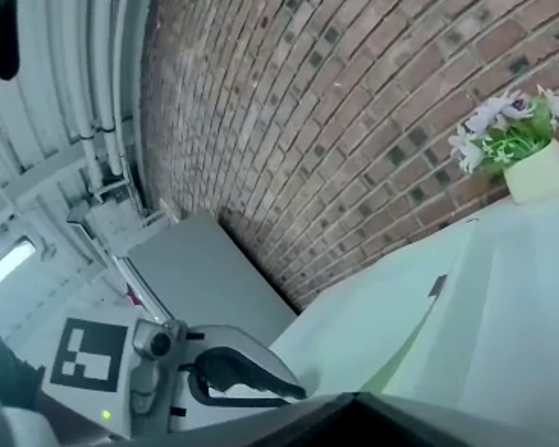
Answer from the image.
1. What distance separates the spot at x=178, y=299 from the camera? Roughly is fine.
roughly 1084 mm
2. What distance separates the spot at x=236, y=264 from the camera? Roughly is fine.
roughly 1282 mm
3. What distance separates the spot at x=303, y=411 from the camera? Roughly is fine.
roughly 75 mm
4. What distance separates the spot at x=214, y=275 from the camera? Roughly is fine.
roughly 1207 mm
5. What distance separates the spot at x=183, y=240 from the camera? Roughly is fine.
roughly 1249 mm
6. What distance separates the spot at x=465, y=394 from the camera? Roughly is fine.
roughly 106 mm
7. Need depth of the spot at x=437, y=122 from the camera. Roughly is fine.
roughly 444 mm
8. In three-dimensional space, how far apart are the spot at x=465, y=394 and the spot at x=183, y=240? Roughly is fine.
roughly 1314 mm
